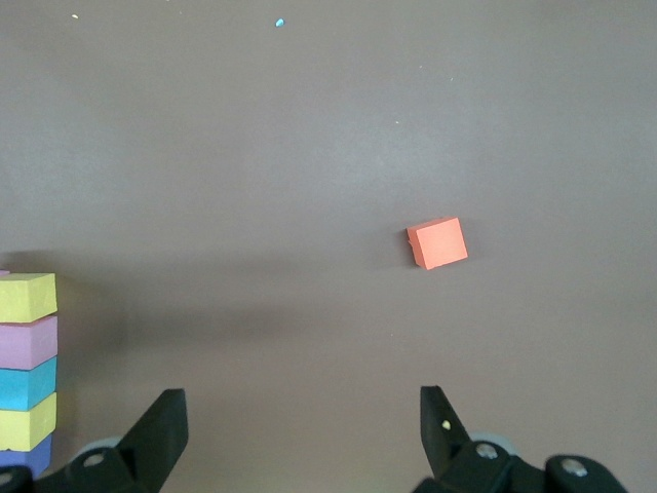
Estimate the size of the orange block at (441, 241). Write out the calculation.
Real size ≈ 7.1 cm
Edges: (413, 250), (462, 235)
Size in the image = √((462 - 413)² + (250 - 235)²) = 51 px
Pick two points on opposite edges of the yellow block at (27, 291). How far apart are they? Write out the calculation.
Real size ≈ 6.7 cm
Edges: (27, 275), (28, 322)
Size in the image = √((28 - 27)² + (322 - 275)²) = 47 px
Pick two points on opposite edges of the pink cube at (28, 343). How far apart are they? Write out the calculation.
Real size ≈ 6.7 cm
Edges: (28, 323), (28, 369)
Size in the image = 369 - 323 = 46 px
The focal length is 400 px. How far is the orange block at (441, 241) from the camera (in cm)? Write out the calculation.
Distance from the camera = focal length × real size / size in the image = 400 × 7.1 / 51 = 55.7 cm
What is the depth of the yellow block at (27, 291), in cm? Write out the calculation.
Distance from the camera = focal length × real size / size in the image = 400 × 6.7 / 47 = 57.0 cm
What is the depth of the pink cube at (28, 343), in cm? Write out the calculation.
Distance from the camera = focal length × real size / size in the image = 400 × 6.7 / 46 = 58.3 cm
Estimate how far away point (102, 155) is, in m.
0.583
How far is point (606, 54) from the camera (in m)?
0.584
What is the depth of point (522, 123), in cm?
59.3
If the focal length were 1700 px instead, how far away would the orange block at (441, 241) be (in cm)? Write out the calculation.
Distance from the camera = focal length × real size / size in the image = 1700 × 7.1 / 51 = 236.7 cm
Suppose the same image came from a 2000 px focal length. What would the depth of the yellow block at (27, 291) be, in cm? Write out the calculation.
Distance from the camera = focal length × real size / size in the image = 2000 × 6.7 / 47 = 285.1 cm
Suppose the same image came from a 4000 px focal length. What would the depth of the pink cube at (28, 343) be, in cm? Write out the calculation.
Distance from the camera = focal length × real size / size in the image = 4000 × 6.7 / 46 = 582.6 cm
